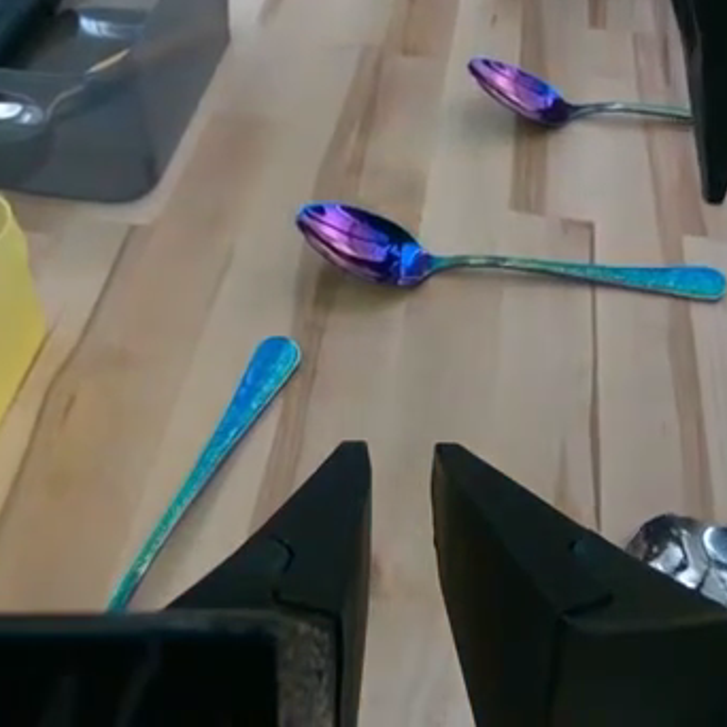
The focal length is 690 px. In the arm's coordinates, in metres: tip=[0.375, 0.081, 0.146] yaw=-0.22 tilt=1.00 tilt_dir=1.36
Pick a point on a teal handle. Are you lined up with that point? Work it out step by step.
Teal handle: pixel (211, 455)
Spot straight below the gripper: (375, 681)
Offset right in the image ≈ -0.062 m
Offset up in the image ≈ 0.081 m
Image right, in the arm's axes = (cos(yaw), sin(yaw)) = (cos(-0.22), sin(-0.22)) = (0.976, -0.218)
Image up, in the arm's axes = (-sin(yaw), cos(yaw)) = (0.218, 0.976)
Move = offset right · image right + offset up · image up = -0.062 · (0.976, -0.218) + 0.081 · (0.218, 0.976) = (-0.043, 0.093) m
Goal = tip + move = (0.375, 0.081) + (-0.043, 0.093) = (0.332, 0.174) m
Distance to move = √((-0.043)² + 0.093²) = 0.102 m
Lined up (within 0.02 m)? 0.102 ≥ 0.02, so no
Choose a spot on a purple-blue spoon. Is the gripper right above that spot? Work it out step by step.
Purple-blue spoon: pixel (506, 260)
Spot straight below the gripper: (375, 681)
Offset right in the image ≈ 0.069 m
Offset up in the image ≈ 0.186 m
Image right, in the arm's axes = (cos(yaw), sin(yaw)) = (cos(-0.22), sin(-0.22)) = (0.976, -0.218)
Image up, in the arm's axes = (-sin(yaw), cos(yaw)) = (0.218, 0.976)
Move = offset right · image right + offset up · image up = 0.069 · (0.976, -0.218) + 0.186 · (0.218, 0.976) = (0.108, 0.166) m
Goal = tip + move = (0.375, 0.081) + (0.108, 0.166) = (0.483, 0.247) m
Distance to move = √(0.108² + 0.166²) = 0.198 m
Lined up (within 0.02 m)? 0.198 ≥ 0.02, so no
